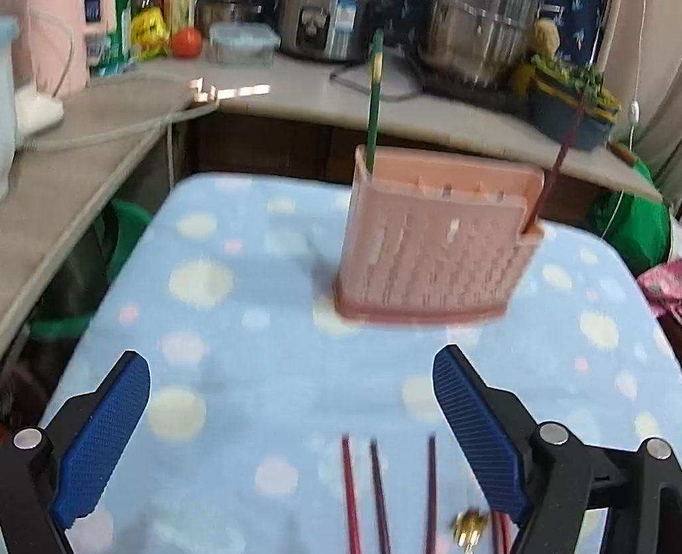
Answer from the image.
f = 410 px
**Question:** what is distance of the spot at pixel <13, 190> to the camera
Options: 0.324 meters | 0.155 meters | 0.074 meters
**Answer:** 0.324 meters

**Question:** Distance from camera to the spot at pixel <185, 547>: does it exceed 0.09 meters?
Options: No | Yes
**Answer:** Yes

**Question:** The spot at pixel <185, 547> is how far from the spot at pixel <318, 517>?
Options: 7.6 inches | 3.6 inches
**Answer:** 3.6 inches

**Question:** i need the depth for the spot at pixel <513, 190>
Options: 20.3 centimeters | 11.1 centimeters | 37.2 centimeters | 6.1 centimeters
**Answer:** 37.2 centimeters

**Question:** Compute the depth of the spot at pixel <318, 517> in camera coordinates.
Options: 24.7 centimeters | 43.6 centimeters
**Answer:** 24.7 centimeters

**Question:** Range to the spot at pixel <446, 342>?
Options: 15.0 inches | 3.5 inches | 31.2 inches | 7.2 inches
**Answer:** 15.0 inches

